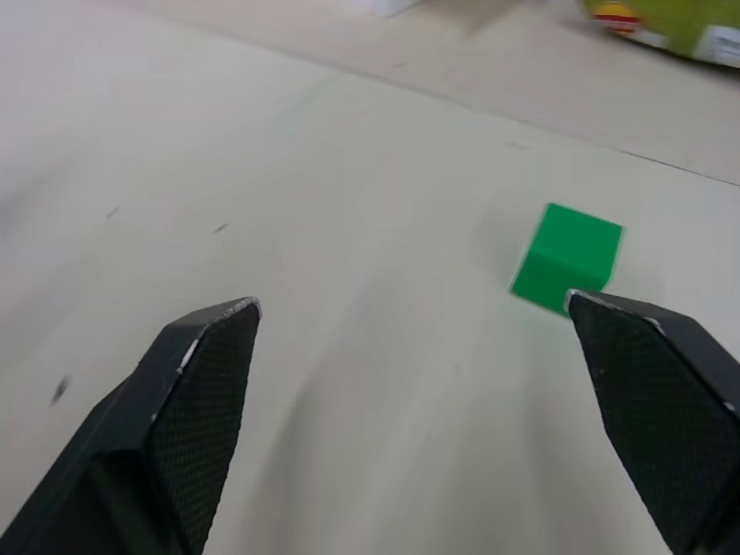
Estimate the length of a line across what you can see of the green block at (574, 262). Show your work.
Physical size ~ 2.7 cm
Endpoints: (529, 243), (609, 278)
Apparent size = sqrt((609 - 529)**2 + (278 - 243)**2) = 87 px
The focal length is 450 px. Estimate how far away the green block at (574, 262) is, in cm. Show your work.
Distance = focal length * physical size / apparent size = 450 * 2.7 / 87 = 14.0 cm
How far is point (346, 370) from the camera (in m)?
0.149
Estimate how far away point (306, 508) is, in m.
0.122
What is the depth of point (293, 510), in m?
0.121
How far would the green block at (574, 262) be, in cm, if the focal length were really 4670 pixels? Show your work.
Distance = focal length * physical size / apparent size = 4670 * 2.7 / 87 = 144.9 cm
